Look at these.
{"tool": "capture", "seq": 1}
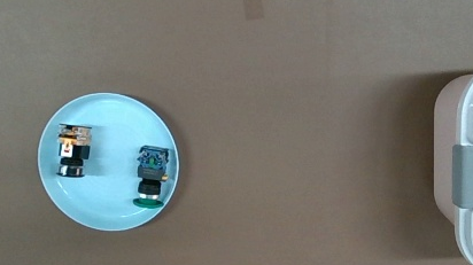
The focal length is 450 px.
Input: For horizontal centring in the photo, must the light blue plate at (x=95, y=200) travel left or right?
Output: right
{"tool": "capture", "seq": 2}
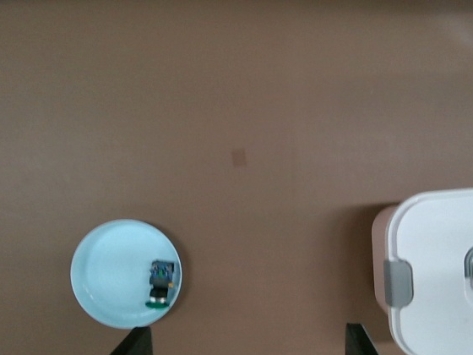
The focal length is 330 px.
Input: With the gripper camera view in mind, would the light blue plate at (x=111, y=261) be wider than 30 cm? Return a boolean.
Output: false
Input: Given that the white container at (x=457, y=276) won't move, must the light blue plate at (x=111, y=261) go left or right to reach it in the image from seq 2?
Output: right
